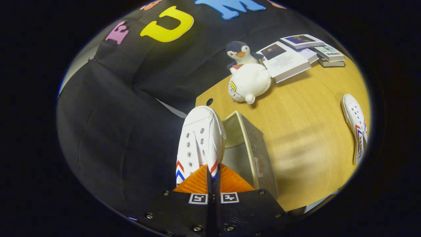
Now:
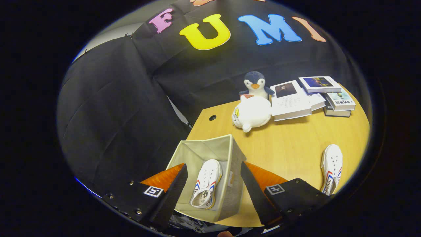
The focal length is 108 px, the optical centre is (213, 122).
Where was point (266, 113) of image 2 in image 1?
[264, 77]
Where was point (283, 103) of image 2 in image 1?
[277, 63]
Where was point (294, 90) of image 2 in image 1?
[282, 49]
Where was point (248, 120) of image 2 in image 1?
[248, 90]
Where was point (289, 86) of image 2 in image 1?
[275, 47]
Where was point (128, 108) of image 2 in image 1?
[122, 124]
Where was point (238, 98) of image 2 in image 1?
[229, 73]
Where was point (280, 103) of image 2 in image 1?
[275, 64]
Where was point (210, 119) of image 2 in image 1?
[208, 104]
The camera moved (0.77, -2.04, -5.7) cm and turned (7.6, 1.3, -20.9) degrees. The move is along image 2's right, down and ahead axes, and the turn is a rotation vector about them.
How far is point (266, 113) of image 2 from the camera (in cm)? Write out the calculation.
Same point in image 1: (264, 77)
Lens distortion: too large to triangulate
Depth ≈ 40.0 cm
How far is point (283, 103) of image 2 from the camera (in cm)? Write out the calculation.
Same point in image 1: (277, 63)
Lens distortion: too large to triangulate
Depth ≈ 38.8 cm
